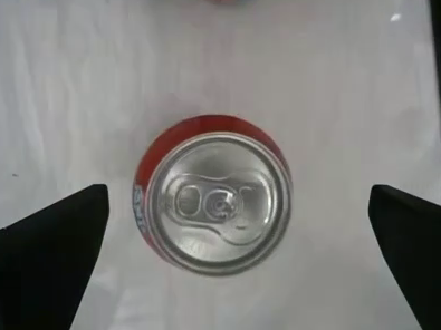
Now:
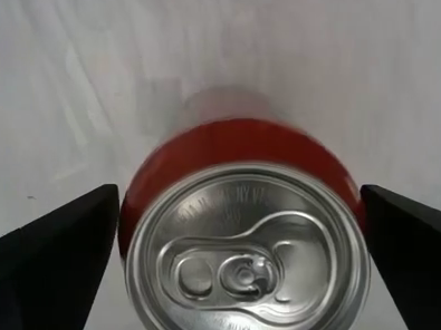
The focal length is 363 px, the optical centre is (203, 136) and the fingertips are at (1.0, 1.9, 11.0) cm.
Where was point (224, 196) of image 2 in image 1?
[212, 154]
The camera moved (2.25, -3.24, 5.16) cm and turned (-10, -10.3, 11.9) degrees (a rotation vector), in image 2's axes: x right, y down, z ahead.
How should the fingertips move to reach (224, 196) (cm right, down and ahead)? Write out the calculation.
Match in image 1: (212, 154)
Lens distortion: small
With the camera's turn undone = (212, 154) rotated by (10, 10.3, -11.9) degrees = (275, 81)
Disparity in y = 81 - 196 = -115 px
Pixels from centre = 81 - 136 = -55 px
Depth = (focal length · move down - pixels from centre · move ahead) / disparity = (363 · (-3.24) - (-55) · 5.16) / (-115) = (-1176.12 - (-283.8)) / (-115) = -892.32 / (-115) = 7.8 cm
Right of the camera = (x - centre x) · depth / focal length = (224 - 203) · 7.8 / 363 = 0.5 cm
Down from the camera = (y - centre y) · depth / focal length = (196 - 136) · 7.8 / 363 = 1.3 cm
Offset = (right, down, depth) - fingertips = (0.5, 1.3, 7.8) - (1.0, 1.9, 11.0) = (-0.5, -0.6, -3.2) cm
If I closed now, would that point be between the fingertips? maybe
